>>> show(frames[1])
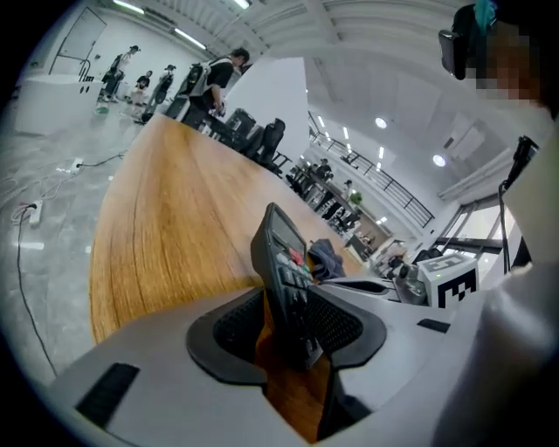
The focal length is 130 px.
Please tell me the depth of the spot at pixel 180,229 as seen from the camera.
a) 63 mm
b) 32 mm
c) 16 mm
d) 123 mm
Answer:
d)
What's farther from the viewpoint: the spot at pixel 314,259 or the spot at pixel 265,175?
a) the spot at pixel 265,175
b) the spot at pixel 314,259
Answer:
a)
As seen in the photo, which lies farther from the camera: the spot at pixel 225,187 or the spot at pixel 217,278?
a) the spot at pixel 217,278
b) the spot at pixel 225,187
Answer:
b)
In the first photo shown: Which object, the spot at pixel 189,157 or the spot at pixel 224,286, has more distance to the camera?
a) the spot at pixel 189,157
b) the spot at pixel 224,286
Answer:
a)
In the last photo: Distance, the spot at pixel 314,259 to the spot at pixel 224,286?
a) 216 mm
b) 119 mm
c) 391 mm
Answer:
a)
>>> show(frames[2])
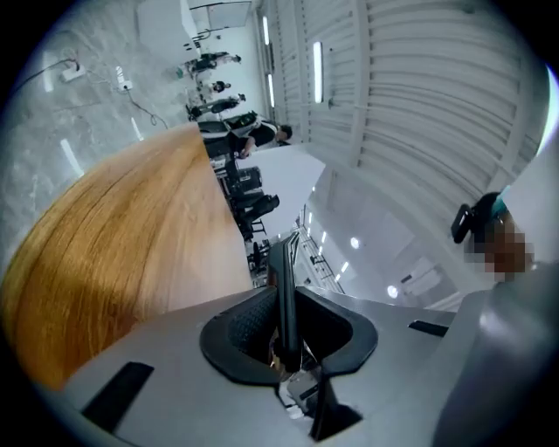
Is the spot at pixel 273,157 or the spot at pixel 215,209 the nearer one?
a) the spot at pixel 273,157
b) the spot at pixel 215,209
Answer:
b)
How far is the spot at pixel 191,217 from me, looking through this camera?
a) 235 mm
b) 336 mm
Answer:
b)
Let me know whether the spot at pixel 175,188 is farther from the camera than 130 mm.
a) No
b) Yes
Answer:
b)
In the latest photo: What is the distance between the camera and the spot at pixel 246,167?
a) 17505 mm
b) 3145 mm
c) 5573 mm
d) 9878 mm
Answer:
b)
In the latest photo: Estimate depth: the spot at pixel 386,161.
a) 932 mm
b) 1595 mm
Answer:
b)
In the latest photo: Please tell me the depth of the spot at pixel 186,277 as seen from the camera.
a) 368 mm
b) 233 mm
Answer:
b)
